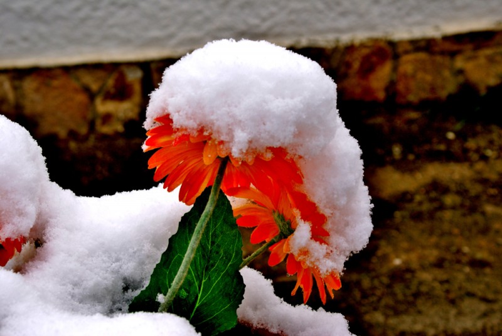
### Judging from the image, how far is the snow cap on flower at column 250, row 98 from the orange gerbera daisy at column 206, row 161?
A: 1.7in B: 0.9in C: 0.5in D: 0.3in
A

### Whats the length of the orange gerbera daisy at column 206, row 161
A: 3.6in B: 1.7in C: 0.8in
A

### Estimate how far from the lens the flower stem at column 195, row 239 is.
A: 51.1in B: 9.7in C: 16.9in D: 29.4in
C

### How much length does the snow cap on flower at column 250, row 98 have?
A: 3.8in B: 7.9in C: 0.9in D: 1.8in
A

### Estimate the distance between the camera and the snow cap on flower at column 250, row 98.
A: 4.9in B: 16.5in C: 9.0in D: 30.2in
B

